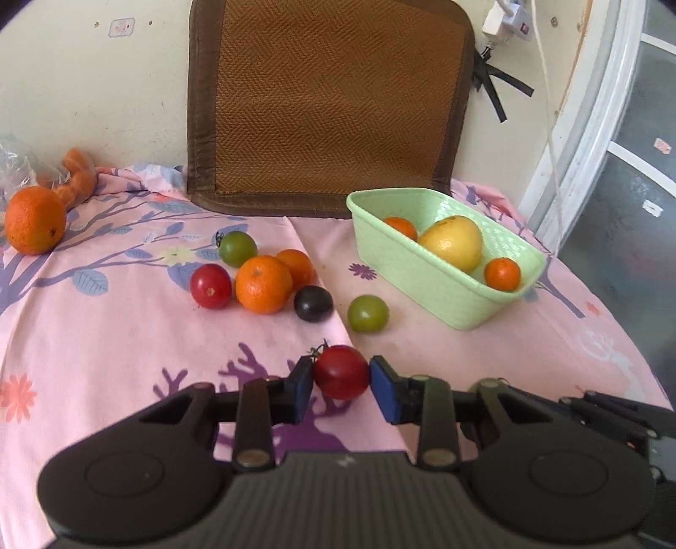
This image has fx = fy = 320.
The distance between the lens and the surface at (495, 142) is 476mm.
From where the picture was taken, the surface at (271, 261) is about 198mm away.
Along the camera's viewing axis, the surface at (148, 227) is 255mm out.
